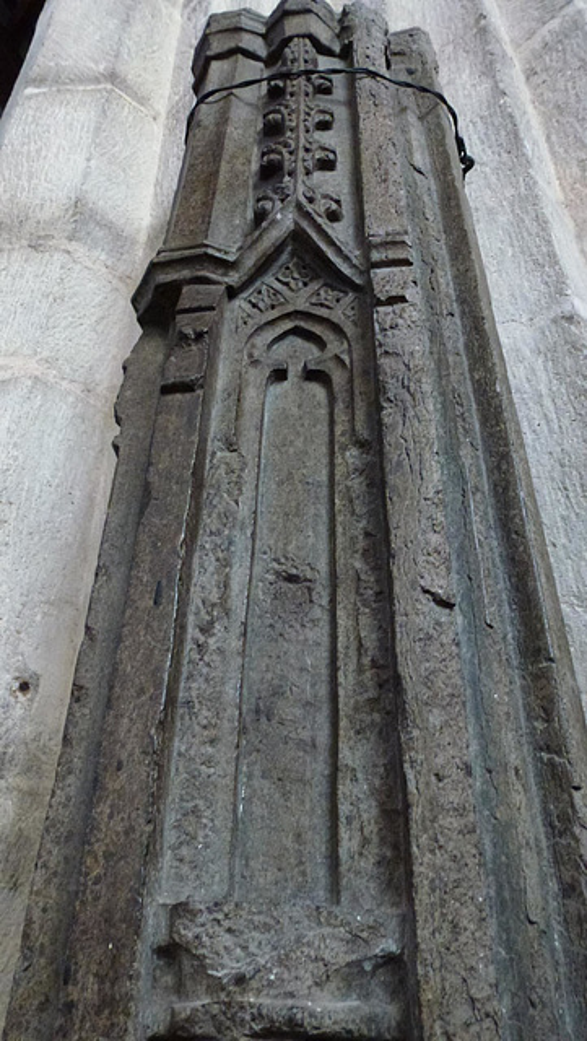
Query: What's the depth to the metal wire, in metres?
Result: 1.54 m
